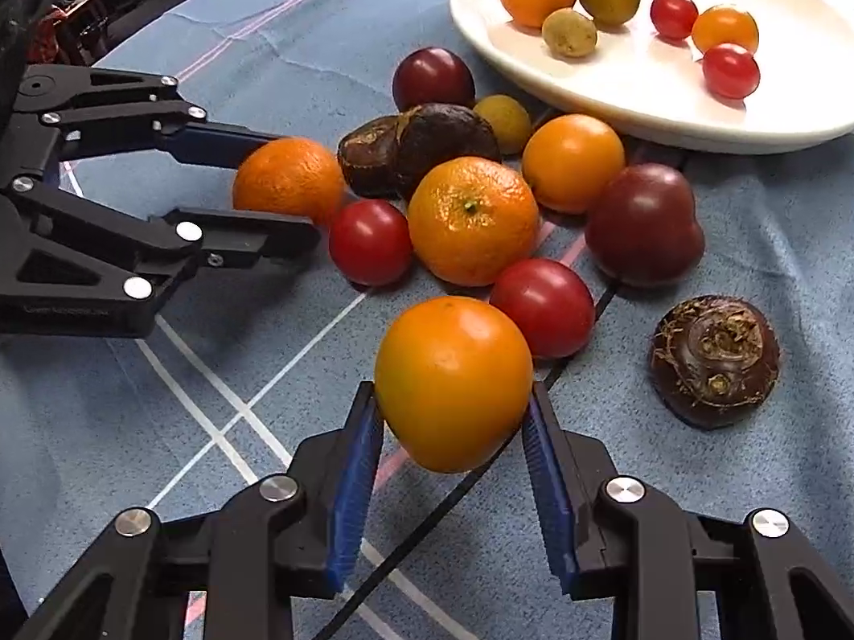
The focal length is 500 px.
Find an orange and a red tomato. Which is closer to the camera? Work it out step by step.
Orange: at (452, 363), depth ≈ 10.2 cm
Red tomato: at (541, 294), depth ≈ 14.2 cm
Compare the depths: 10.2 < 14.2
Answer: orange
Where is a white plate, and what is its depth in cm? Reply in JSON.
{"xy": [823, 77], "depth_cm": 21.0}
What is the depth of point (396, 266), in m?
0.17
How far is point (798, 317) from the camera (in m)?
0.13
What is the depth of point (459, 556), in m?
0.12
